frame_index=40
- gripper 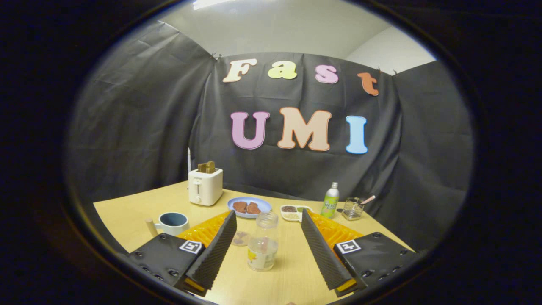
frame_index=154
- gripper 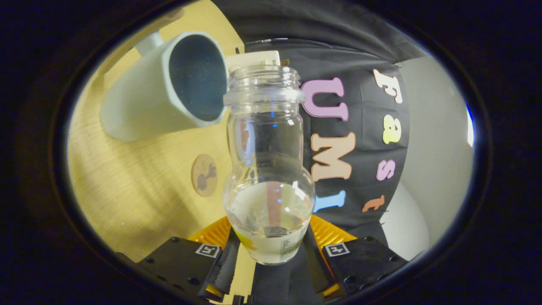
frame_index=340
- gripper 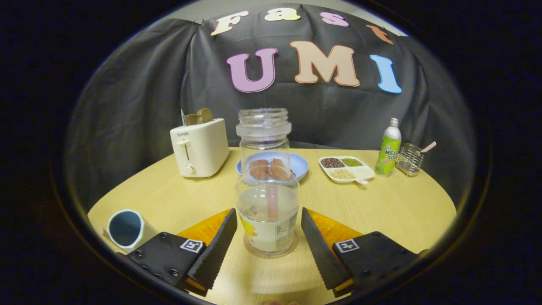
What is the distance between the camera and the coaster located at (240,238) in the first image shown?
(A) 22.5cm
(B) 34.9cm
B

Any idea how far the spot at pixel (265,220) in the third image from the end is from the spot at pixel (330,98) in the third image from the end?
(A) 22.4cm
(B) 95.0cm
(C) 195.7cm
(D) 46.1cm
B

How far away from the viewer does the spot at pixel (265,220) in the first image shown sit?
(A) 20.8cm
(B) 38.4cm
A

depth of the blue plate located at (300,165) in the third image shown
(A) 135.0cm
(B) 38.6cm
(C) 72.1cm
B

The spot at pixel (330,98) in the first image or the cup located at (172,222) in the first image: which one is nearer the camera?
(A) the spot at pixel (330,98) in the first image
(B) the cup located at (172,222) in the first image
B

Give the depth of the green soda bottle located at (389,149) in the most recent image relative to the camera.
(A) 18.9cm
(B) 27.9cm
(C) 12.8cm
B

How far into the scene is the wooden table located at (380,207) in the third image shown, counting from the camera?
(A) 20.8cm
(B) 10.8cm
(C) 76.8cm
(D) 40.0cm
A

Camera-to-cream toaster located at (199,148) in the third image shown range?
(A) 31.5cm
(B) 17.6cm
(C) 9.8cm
A

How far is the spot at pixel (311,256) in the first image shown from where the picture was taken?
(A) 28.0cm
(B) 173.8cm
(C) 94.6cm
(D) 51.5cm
A

